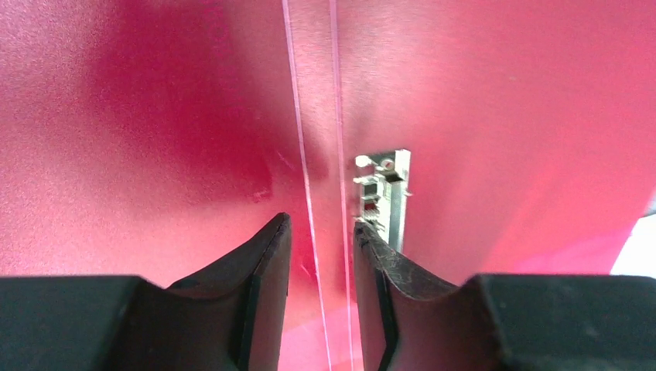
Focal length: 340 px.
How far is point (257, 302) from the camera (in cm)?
7.7
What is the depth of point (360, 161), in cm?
16.7
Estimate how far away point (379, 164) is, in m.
0.171
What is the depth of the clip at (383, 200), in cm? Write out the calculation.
Actual size ≈ 2.6 cm
Endpoints: (361, 200), (406, 200)
Size in the image = 406 − 361 = 45 px
Depth = focal length × actual size ÷ size in the image = 340 × 2.6 ÷ 45 = 19.6 cm
